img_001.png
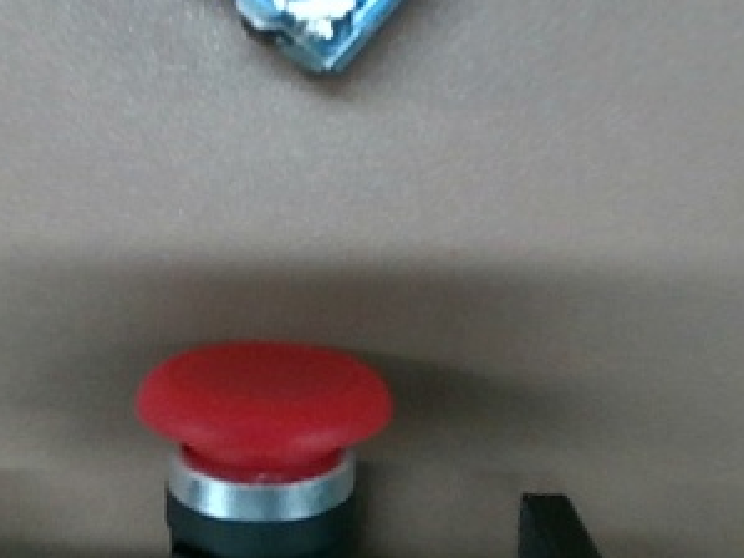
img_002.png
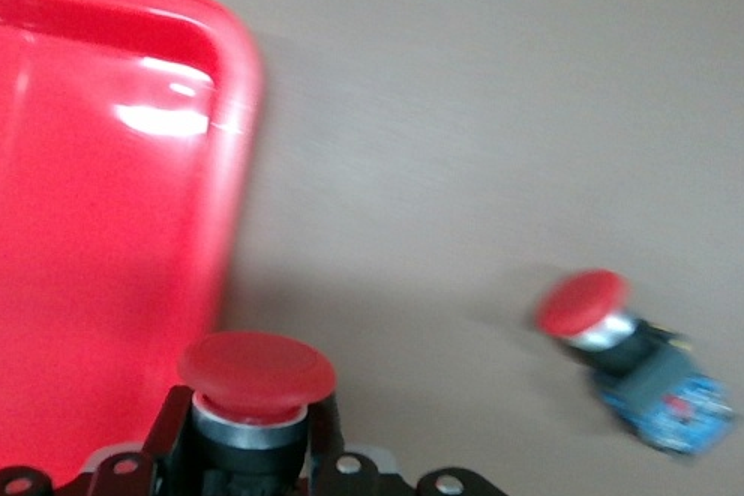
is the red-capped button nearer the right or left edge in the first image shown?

Left.

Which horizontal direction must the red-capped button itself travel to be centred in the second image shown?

Right.

